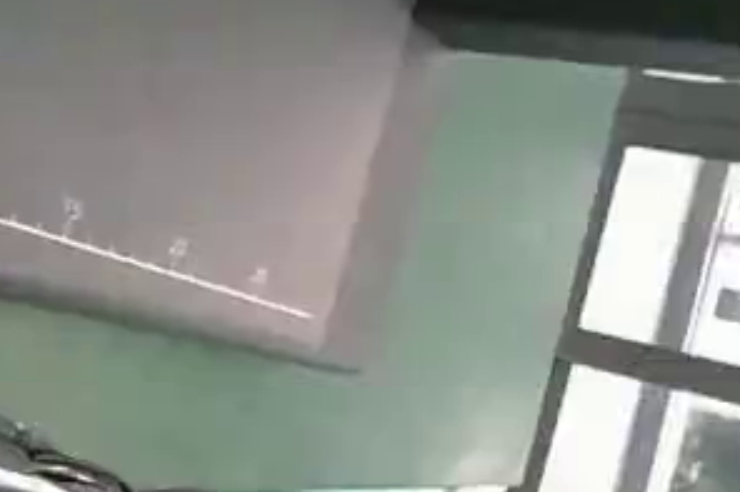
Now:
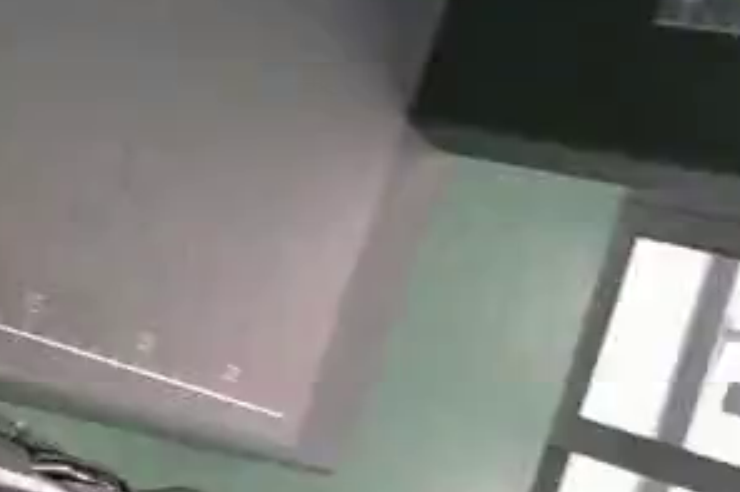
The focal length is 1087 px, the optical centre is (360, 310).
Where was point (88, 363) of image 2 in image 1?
[125, 269]
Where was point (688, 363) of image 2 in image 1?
[683, 268]
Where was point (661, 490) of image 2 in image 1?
[662, 397]
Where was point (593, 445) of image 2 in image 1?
[594, 356]
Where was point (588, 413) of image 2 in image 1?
[587, 324]
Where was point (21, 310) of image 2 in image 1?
[59, 219]
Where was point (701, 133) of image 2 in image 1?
[708, 8]
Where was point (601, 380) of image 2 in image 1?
[597, 292]
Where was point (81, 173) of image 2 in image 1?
[106, 78]
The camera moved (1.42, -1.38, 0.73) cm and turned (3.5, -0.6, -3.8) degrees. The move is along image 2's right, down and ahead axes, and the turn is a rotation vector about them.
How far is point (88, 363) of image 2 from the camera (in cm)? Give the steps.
Same point in image 1: (125, 269)
Lens distortion: small
With the camera's turn undone = (125, 269) rotated by (-3.5, 0.6, 3.8) degrees = (138, 320)
Parallax in x = 138 - 88 = 50 px
Pixels from centre = 138 - 360 = -222 px
Depth = (focal length · move right - pixels from centre · move ahead) / parallax = (1087 · 1.42 - (-222) · 0.73) / 50 = (1543.54 - (-162.06)) / 50 = 1705.6 / 50 = 34.1 cm
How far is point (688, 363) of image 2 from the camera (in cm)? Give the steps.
Same point in image 1: (683, 268)
Lens distortion: small
With the camera's turn undone = (683, 268) rotated by (-3.5, 0.6, 3.8) degrees = (695, 356)
Parallax in x = 695 - 688 = 7 px, too small to triangulate
Depth ≈ 284.7 cm
